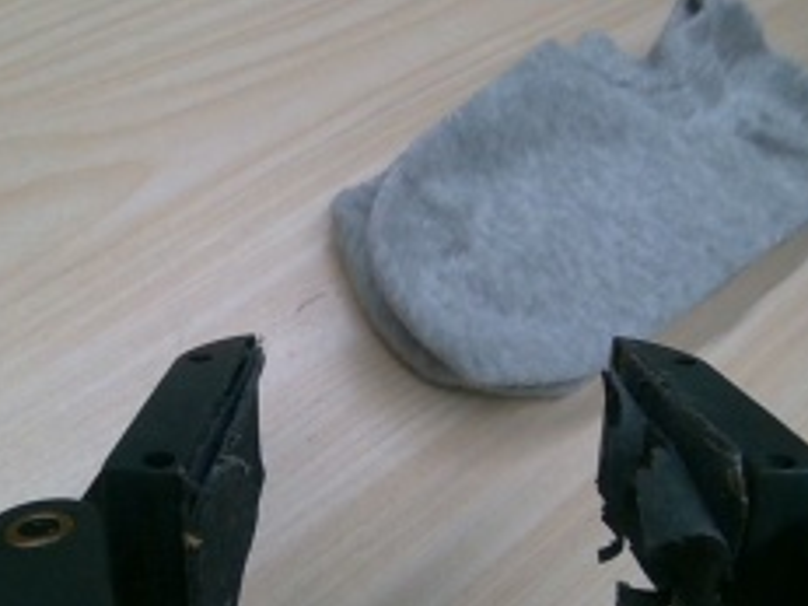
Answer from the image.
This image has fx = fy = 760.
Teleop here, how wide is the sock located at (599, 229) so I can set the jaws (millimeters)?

It's about 75 mm across.

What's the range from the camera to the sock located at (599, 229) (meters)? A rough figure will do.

0.19 m or so.

